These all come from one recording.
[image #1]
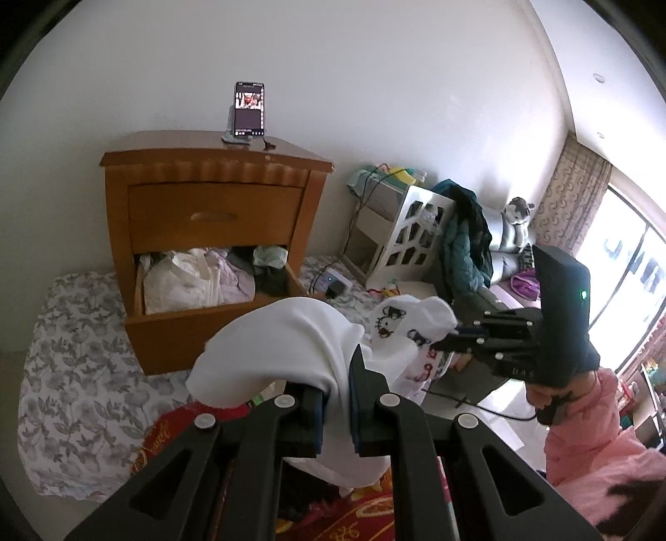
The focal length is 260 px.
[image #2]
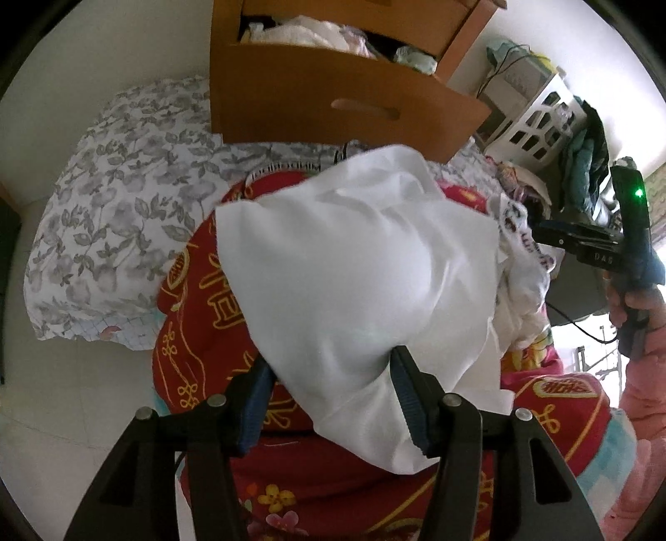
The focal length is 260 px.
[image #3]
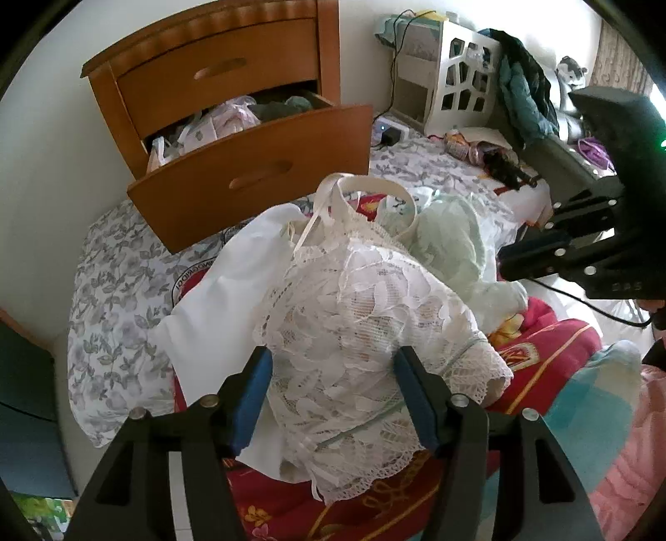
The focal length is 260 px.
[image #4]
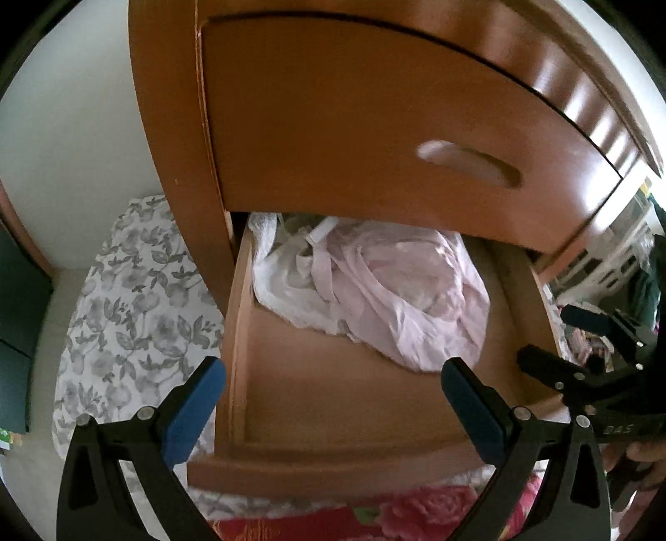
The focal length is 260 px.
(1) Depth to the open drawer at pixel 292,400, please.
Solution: 21.4 cm
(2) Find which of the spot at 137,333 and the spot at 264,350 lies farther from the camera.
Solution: the spot at 137,333
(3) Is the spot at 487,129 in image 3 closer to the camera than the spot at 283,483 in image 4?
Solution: no
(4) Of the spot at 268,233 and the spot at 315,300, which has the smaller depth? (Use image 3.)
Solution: the spot at 315,300
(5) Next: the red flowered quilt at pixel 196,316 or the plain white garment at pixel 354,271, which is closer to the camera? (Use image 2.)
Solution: the plain white garment
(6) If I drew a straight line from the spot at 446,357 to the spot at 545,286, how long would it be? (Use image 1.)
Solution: 12.9 cm
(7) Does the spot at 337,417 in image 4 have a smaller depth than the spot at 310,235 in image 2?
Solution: no
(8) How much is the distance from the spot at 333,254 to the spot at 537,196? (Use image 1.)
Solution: 304.1 cm
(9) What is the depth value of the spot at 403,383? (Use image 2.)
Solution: 9.7 cm
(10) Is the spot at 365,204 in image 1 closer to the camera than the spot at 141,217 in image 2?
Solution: no
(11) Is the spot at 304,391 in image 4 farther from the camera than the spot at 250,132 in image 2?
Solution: no
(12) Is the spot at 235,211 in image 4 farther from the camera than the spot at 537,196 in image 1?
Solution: no
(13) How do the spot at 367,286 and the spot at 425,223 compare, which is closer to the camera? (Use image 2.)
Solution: the spot at 367,286
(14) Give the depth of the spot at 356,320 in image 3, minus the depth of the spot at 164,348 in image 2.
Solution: -8.6 cm
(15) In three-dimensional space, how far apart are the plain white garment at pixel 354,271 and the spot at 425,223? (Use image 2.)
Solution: 7.7 cm
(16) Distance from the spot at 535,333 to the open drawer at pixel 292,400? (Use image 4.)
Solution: 30.4 cm
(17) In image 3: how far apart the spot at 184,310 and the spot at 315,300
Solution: 14.3 cm
